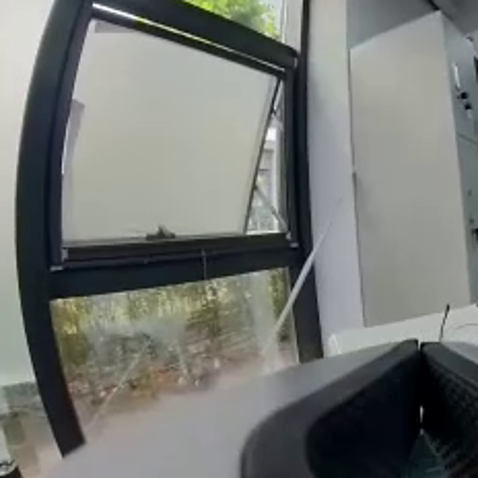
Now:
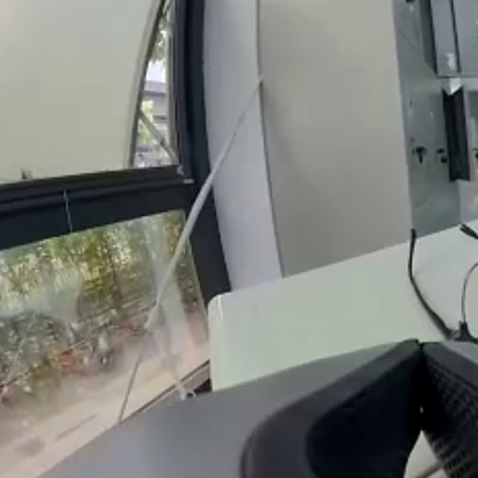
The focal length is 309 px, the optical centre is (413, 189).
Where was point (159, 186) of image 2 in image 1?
[271, 249]
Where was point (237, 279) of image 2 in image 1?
[326, 326]
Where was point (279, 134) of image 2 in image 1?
[367, 214]
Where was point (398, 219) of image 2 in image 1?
[458, 286]
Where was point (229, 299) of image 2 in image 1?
[340, 337]
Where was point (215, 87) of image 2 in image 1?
[317, 172]
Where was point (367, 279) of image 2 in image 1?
[416, 331]
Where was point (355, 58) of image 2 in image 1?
[426, 158]
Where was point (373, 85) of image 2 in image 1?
[440, 179]
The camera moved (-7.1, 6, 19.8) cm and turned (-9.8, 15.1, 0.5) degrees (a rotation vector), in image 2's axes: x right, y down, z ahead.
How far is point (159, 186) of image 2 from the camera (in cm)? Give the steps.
Match in image 1: (271, 249)
Lens distortion: too large to triangulate
Depth ≈ 74.7 cm
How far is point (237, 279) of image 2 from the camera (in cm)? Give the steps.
Match in image 1: (326, 326)
Lens distortion: too large to triangulate
Depth ≈ 92.6 cm
